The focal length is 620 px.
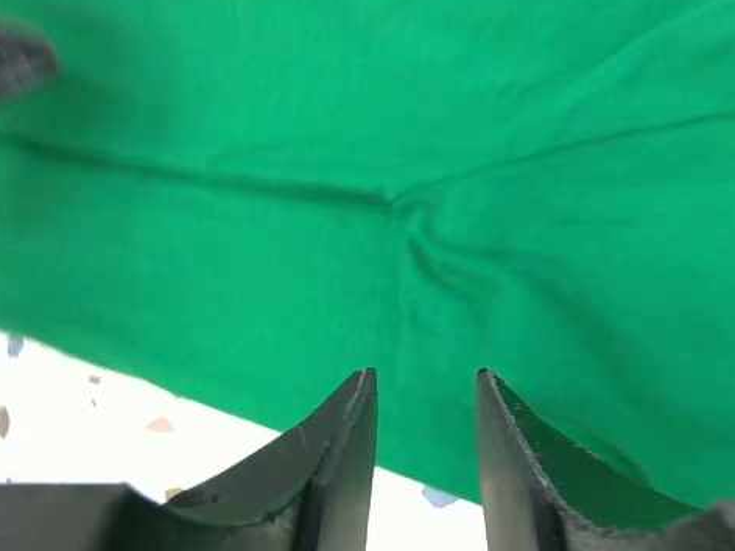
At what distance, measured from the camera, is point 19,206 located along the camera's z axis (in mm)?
334

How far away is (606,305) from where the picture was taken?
21.2 cm

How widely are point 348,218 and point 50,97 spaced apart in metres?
0.178

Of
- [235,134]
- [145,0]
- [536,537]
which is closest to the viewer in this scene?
[536,537]

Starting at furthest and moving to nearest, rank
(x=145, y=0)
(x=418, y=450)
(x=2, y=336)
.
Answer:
(x=2, y=336)
(x=145, y=0)
(x=418, y=450)

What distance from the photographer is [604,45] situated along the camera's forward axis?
0.206 metres

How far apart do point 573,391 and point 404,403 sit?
0.228 ft

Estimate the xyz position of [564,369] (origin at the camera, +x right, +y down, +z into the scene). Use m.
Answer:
(0.073, 0.035, 0.220)

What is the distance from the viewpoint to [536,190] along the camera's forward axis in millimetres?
220

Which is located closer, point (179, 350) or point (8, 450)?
point (179, 350)

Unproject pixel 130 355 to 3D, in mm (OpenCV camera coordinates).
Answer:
(-117, 40, 315)

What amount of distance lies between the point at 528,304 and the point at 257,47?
16.0 centimetres

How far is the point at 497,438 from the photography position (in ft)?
0.340

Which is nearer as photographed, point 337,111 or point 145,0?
point 337,111

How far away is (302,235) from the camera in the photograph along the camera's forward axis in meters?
0.267

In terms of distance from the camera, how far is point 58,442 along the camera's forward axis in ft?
1.136

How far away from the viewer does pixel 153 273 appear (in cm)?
30.3

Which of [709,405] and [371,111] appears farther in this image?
[371,111]

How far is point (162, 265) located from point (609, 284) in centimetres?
20.2

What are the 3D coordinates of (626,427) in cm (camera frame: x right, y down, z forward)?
(9.3, 5.5, 20.9)

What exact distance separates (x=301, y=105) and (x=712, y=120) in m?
0.159

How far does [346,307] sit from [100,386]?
0.156 metres

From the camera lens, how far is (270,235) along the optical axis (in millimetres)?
274
